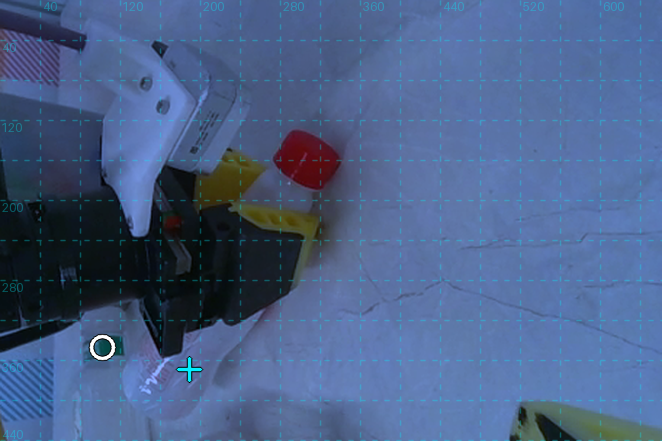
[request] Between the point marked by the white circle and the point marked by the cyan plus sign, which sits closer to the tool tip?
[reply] the point marked by the cyan plus sign
